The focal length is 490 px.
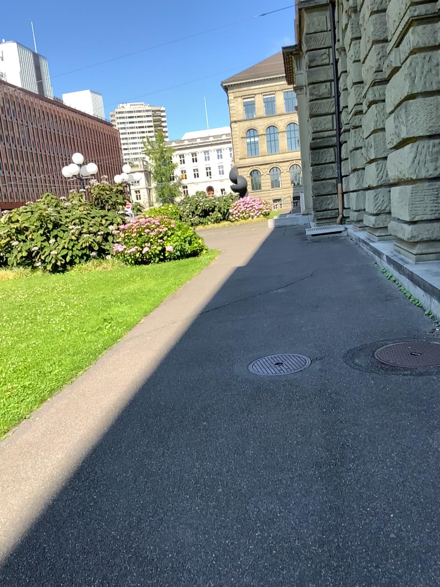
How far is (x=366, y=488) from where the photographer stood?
2410mm

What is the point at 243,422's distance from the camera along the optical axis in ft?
11.0

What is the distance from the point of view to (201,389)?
4023 mm

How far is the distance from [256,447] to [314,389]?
938mm

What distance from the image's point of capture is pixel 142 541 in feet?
7.40

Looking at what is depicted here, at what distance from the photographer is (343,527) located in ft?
7.09

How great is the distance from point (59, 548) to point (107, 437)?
105cm

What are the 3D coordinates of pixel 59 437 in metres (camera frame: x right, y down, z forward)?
(-1.11, 1.05, 3.41)

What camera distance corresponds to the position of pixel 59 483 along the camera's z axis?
9.26 ft

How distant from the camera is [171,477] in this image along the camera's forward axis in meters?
2.75

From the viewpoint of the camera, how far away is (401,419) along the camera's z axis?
121 inches

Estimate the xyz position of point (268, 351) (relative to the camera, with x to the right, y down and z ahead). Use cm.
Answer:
(49, 63, 484)

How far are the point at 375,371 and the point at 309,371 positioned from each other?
0.54 meters

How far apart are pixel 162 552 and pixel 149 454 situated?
0.90m

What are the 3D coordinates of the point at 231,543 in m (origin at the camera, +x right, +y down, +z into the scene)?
(0.06, 1.14, 2.16)

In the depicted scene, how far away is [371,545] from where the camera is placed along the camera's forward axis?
203cm
